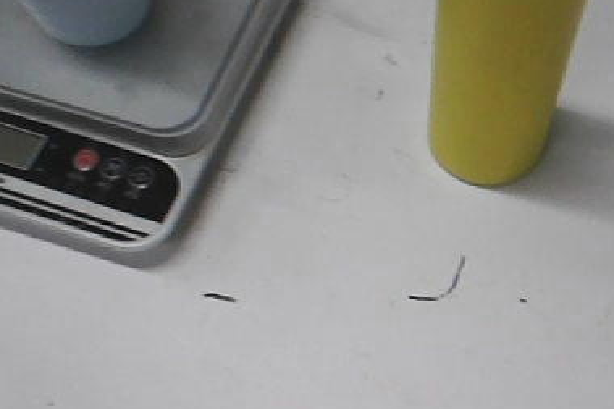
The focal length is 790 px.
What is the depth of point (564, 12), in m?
0.32
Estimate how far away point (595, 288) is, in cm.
40.2
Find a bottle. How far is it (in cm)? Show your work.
Pixel: (509, 46)
Endpoints: (435, 42), (571, 52)
Apparent size = √((571 − 435)² + (52 − 42)²) = 136 px
Physical size ≈ 5.9 cm
Depth = focal length × physical size / apparent size = 790 × 5.9 / 136 = 34.3 cm
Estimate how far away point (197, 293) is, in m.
0.39
